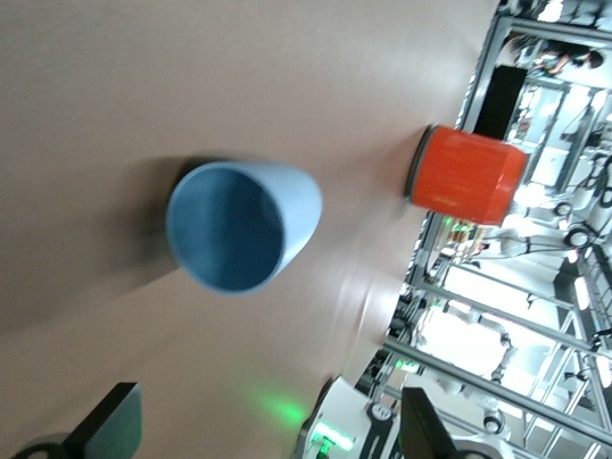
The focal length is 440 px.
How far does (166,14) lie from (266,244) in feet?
0.507

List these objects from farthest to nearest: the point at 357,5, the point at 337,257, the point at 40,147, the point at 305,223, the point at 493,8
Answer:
the point at 493,8
the point at 337,257
the point at 357,5
the point at 305,223
the point at 40,147

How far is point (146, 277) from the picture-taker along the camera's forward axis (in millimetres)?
266

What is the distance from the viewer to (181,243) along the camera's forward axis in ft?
0.876

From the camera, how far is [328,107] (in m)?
0.431

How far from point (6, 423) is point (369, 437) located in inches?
29.45

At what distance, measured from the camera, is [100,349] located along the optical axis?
9.80 inches

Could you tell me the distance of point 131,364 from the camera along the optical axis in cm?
28.0

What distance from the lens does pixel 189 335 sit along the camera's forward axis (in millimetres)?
335

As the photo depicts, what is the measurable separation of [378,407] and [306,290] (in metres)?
0.440

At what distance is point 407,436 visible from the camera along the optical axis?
0.138 metres

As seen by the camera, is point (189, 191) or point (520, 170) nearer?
point (189, 191)

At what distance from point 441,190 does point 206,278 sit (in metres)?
0.725

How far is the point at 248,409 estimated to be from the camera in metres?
0.513

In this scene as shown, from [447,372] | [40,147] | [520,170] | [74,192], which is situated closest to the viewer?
[40,147]

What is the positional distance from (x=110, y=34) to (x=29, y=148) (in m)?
0.061

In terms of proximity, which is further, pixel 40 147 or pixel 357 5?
pixel 357 5

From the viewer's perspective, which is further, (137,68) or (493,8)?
(493,8)

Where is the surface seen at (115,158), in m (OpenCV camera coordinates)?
(-0.094, -0.035, 0.216)

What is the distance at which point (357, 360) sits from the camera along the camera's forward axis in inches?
45.94

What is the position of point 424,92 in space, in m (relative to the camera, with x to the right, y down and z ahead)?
(0.214, -0.246, 0.804)

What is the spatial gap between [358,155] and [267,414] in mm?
368

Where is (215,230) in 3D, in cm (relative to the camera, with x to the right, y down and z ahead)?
(-6.1, 0.1, 29.5)
